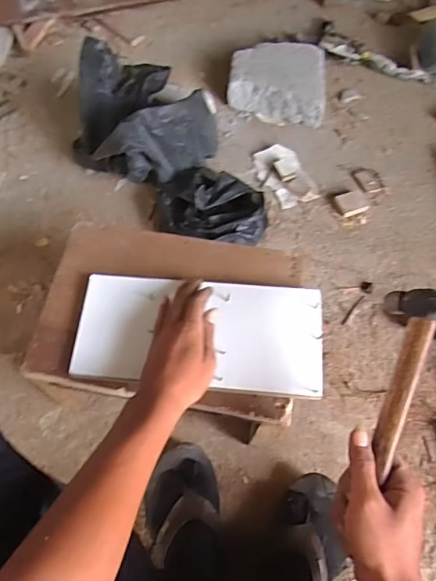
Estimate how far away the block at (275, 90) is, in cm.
100.0
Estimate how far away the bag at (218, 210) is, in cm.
86.2
